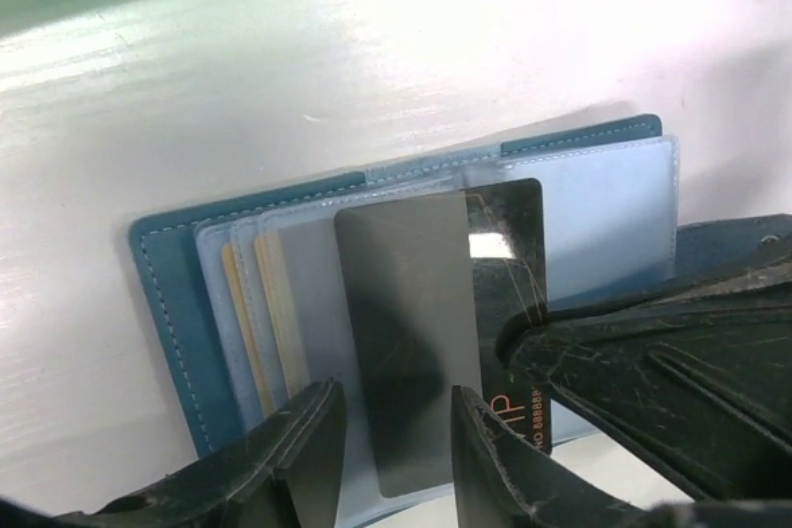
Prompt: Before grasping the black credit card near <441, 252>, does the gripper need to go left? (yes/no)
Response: no

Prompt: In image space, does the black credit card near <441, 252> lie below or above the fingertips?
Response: above

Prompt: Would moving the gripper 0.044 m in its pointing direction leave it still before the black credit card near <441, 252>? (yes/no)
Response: no

